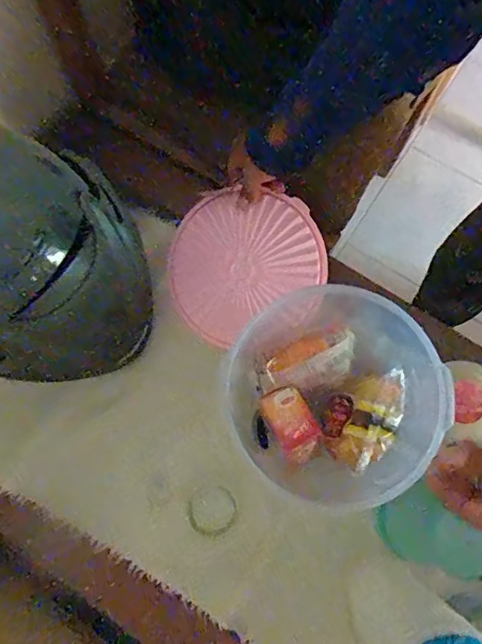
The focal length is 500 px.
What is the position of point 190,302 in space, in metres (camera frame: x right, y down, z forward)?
(-0.065, -0.026, 0.646)

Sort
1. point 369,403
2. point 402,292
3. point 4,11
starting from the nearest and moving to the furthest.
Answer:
1. point 4,11
2. point 369,403
3. point 402,292

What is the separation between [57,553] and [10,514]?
0.237 ft

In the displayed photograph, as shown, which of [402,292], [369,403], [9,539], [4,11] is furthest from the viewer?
[402,292]

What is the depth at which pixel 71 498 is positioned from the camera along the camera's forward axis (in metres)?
0.615

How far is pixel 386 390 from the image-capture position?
51.3 cm

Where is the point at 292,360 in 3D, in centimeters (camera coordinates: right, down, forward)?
(5.7, 4.2, 54.5)

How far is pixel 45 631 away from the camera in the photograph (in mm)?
551

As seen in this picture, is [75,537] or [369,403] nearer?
[369,403]

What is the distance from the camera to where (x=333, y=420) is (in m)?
0.552

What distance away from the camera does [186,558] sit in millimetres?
609

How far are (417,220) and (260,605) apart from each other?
946 mm

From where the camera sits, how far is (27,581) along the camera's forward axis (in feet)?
1.865

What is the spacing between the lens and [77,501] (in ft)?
2.019

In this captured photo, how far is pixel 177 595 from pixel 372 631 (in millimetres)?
230

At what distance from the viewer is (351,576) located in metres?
0.606

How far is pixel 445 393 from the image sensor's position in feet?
1.499

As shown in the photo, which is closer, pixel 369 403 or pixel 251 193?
pixel 369 403

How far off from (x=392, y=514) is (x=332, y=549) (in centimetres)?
8.7

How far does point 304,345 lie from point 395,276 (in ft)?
2.486

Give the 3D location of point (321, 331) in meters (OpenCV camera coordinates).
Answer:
(0.089, 0.010, 0.549)

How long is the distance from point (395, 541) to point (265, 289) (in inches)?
13.20

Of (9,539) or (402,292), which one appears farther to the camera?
(402,292)
